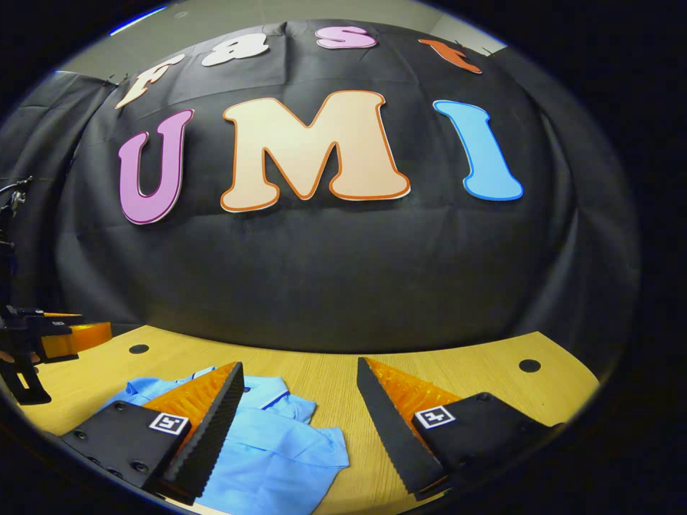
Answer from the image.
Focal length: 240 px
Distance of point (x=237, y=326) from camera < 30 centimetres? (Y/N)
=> N
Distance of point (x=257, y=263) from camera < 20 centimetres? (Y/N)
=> N
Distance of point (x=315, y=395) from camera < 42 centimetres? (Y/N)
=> Y
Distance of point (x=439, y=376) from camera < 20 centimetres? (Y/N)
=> N
